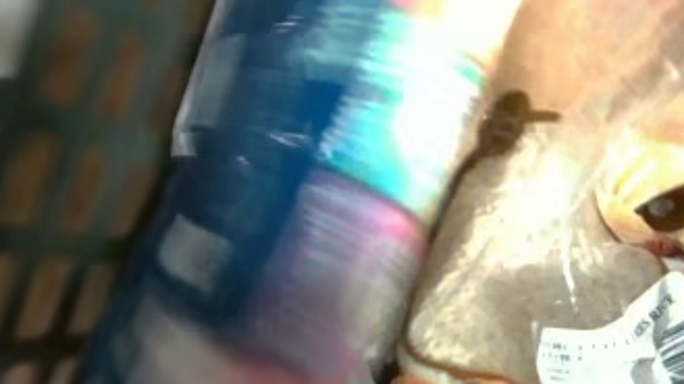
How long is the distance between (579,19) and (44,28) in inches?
5.88

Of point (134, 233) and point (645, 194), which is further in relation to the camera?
point (134, 233)

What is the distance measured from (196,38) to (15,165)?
7.4 centimetres

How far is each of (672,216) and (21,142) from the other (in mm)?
194

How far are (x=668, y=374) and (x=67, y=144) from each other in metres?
0.17

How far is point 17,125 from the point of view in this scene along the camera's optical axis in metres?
0.17

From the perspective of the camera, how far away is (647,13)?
18.7 cm

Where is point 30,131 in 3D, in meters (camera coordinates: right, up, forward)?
(-0.082, 0.016, 0.175)

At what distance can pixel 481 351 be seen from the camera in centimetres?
18.5

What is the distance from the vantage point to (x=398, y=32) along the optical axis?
0.17 m

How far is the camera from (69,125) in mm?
186

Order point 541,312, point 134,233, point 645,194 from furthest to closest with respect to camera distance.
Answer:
1. point 134,233
2. point 645,194
3. point 541,312

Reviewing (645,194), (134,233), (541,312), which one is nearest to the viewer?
(541,312)

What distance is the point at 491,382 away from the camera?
0.18 metres

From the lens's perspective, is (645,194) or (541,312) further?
(645,194)

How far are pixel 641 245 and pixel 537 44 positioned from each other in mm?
77

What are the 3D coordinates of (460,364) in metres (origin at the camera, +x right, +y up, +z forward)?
(0.033, -0.049, 0.190)

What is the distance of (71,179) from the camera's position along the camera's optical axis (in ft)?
0.63

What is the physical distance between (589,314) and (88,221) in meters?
0.14

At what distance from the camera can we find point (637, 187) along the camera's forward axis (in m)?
0.20

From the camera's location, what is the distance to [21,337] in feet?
0.64

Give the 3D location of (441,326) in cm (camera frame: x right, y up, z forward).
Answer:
(2.8, -3.9, 19.2)
